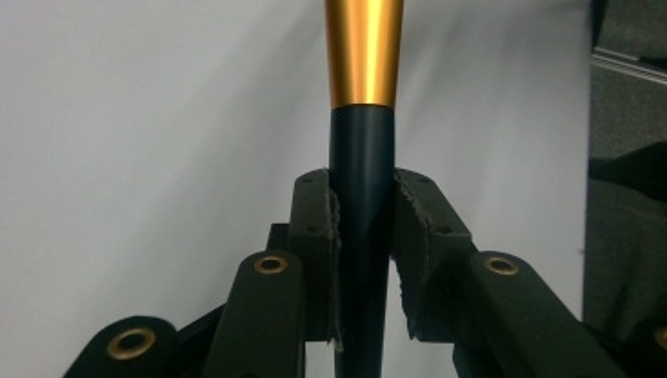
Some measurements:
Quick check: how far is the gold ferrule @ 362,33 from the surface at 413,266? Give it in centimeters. 5 centimeters
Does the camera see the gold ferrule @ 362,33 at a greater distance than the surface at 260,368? yes
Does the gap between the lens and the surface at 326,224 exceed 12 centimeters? no
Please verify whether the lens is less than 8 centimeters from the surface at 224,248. no
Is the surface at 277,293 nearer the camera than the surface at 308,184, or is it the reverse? the surface at 277,293
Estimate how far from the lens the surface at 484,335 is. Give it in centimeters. 6 centimeters
